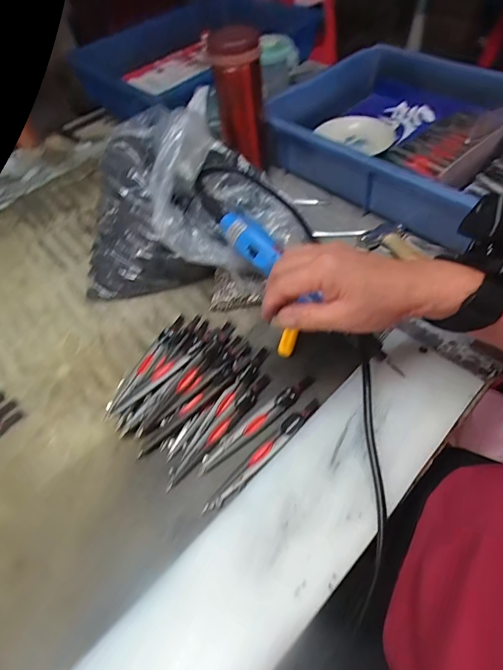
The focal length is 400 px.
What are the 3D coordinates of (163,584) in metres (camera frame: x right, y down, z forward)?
(-0.065, 0.183, 0.295)

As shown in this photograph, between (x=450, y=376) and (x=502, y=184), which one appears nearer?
(x=450, y=376)

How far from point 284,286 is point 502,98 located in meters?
0.52

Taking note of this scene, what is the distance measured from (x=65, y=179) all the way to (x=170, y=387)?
467 millimetres

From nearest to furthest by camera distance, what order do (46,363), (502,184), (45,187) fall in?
(46,363), (502,184), (45,187)

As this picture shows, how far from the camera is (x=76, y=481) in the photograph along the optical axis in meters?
0.35

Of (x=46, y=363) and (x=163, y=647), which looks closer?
(x=163, y=647)

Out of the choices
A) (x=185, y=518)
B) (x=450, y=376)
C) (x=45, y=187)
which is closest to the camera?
(x=185, y=518)

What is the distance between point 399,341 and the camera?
389 millimetres

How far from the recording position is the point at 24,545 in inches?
12.60

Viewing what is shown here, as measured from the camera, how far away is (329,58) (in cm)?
245.0

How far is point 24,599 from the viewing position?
298mm

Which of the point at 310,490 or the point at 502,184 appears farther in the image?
the point at 502,184

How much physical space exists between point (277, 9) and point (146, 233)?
888 mm

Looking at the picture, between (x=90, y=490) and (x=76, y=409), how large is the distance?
8.6 centimetres

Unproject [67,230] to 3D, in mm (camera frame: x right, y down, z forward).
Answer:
(-260, -148, 572)

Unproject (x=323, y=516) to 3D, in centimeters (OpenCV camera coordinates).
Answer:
(5.5, 14.0, 31.0)

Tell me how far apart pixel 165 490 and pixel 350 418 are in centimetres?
16.8

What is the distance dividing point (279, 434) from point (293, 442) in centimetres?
1.5

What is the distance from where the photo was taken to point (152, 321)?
457 mm

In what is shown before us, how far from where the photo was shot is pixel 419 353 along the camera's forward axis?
1.268 feet

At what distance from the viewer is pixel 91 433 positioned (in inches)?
14.92

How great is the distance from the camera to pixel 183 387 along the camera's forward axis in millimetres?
374
